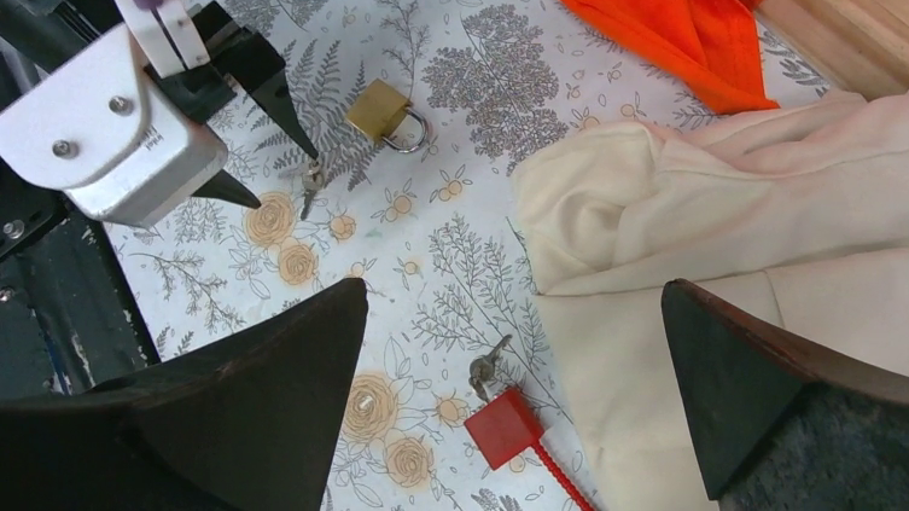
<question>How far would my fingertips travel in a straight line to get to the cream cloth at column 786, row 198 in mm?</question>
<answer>~136 mm</answer>
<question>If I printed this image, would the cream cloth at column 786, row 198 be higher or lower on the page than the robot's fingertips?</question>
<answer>higher</answer>
